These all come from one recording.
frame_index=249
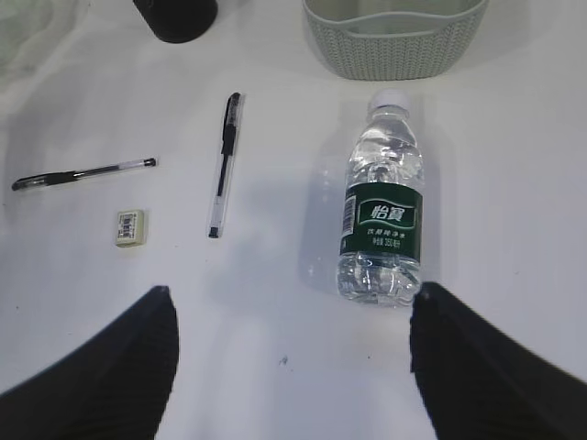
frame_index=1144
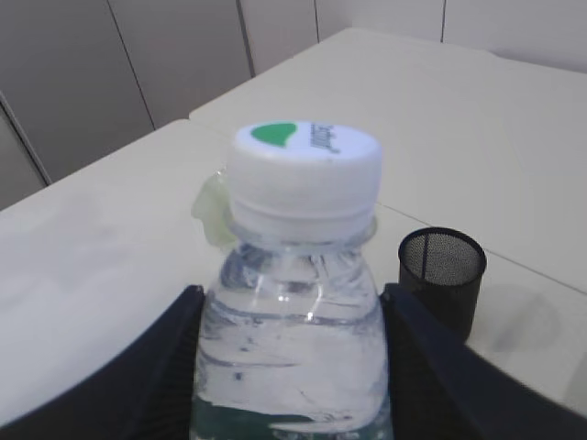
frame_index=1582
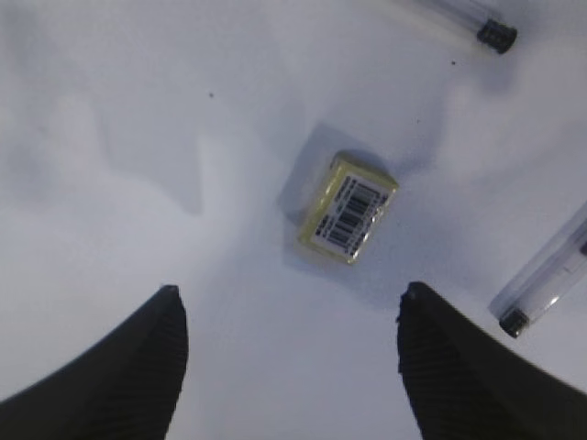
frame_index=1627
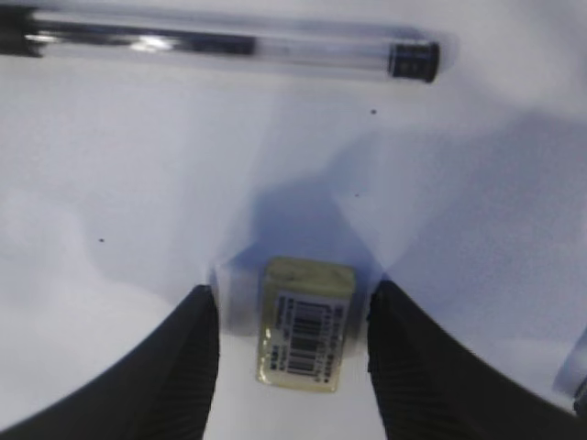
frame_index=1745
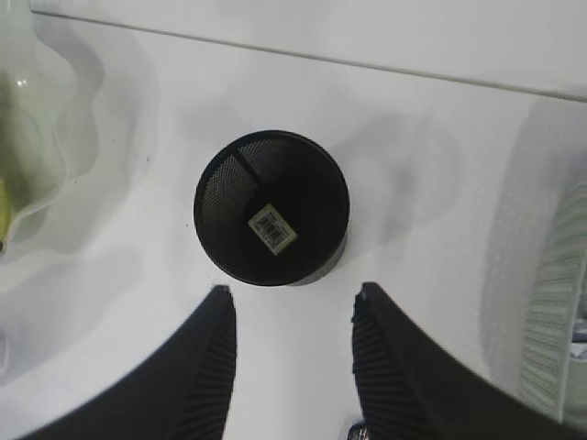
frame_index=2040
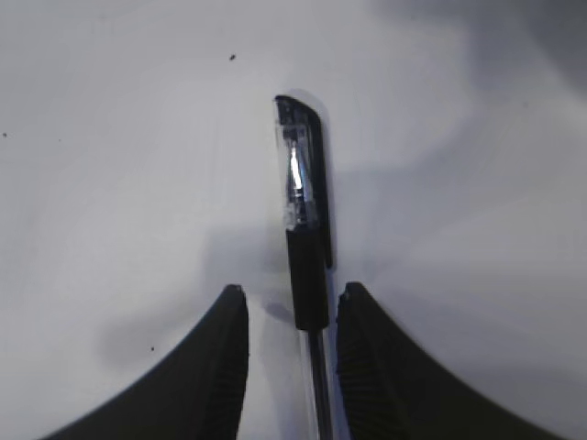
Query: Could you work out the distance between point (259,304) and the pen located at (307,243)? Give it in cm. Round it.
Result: 3
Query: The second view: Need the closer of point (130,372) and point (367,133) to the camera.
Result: point (130,372)
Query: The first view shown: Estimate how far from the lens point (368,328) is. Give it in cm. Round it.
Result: 35
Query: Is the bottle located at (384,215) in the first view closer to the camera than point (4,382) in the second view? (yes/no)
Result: Yes
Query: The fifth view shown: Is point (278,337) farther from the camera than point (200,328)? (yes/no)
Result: Yes
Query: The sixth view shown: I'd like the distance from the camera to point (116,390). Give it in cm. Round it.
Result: 15
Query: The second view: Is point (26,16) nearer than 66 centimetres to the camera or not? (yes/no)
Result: No
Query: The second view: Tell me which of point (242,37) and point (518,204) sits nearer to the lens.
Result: point (518,204)
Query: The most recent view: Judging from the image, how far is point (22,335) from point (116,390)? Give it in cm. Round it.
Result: 4
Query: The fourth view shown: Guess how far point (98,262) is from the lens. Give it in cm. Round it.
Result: 12
